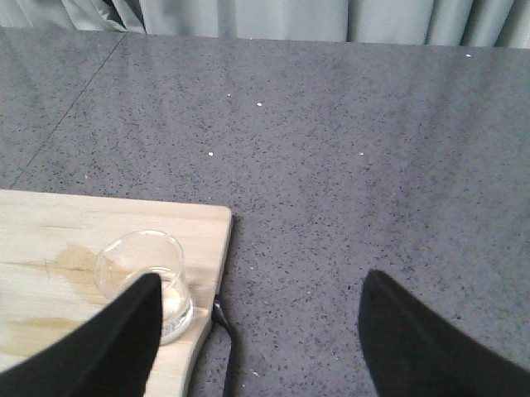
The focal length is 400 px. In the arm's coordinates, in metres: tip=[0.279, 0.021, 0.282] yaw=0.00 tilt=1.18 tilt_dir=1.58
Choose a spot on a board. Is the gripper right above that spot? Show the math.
Board: pixel (54, 235)
Where the gripper would land: below the picture
Error right in the picture: about -0.172 m
Error up in the picture: about 0.151 m
Picture right, in the arm's axes = (cos(yaw), sin(yaw)) = (cos(0.00), sin(0.00)) = (1.000, 0.000)
Picture up, in the arm's axes = (-sin(yaw), cos(yaw)) = (0.000, 1.000)
Move = error right * picture right + error up * picture up = -0.172 * (1.000, 0.000) + 0.151 * (0.000, 1.000) = (-0.172, 0.151) m
Goal = tip + move = (0.279, 0.021) + (-0.172, 0.151) = (0.107, 0.172) m
Distance to move = sqrt((-0.172)^2 + 0.151^2) = 0.229 m
Lined up (within 0.02 m)? 0.229 >= 0.02, so no
